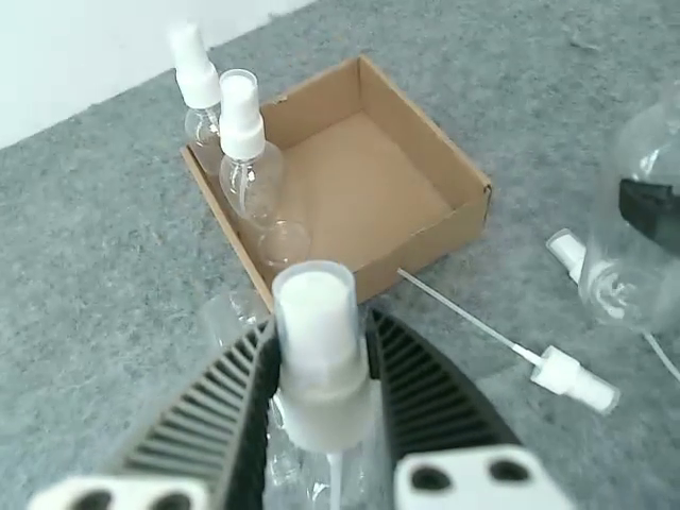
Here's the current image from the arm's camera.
Has the point at 561,57 got more than 19 centimeters of space between it and the camera? Format: JSON -> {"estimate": true}
How far off is the point at 327,188 from whoever took this picture, in centimetres? Format: JSON -> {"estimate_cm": 38.5}
Of the point at 667,77 and the point at 26,296, which sits deeper in the scene? Format: JSON -> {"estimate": "point at 667,77"}
Determine the additional camera distance of the point at 197,245 over the point at 176,57. Give it in centimetres. Format: JSON -> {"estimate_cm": 10.6}
the depth at the point at 412,279, in centimetres? Format: JSON -> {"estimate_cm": 33.0}
